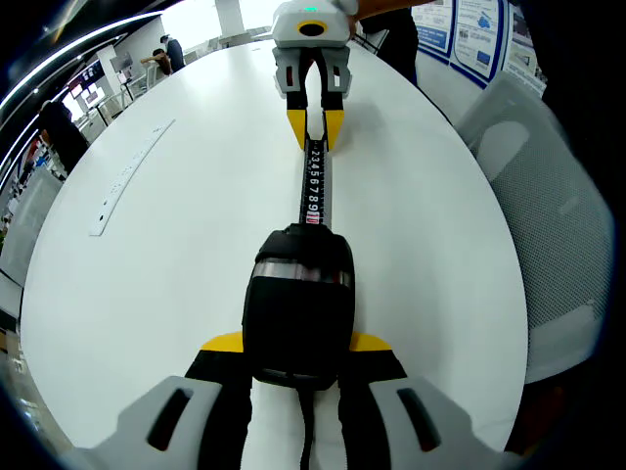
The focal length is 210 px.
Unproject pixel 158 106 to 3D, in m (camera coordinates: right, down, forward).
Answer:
(-0.473, -0.426, 0.418)

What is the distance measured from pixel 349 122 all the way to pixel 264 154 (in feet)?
0.457

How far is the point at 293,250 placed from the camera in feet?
0.267

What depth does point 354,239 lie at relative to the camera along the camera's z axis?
17.7cm

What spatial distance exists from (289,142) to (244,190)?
0.307ft

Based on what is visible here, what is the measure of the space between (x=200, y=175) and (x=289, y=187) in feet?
0.392

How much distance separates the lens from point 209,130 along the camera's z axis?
0.915 ft

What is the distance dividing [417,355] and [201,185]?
0.906 feet

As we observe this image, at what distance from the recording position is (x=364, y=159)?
22.7 centimetres

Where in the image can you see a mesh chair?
(548, 196)

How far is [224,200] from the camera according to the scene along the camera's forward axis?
0.662ft

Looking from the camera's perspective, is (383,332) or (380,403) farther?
(383,332)

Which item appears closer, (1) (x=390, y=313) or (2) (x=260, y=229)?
(1) (x=390, y=313)

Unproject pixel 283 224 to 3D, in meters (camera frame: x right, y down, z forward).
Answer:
(-0.023, -0.014, 0.185)

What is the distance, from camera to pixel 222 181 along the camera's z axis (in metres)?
0.215

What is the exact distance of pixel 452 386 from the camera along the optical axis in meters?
0.109

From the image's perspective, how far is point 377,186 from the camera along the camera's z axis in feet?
0.676

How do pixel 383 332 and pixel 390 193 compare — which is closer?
pixel 383 332
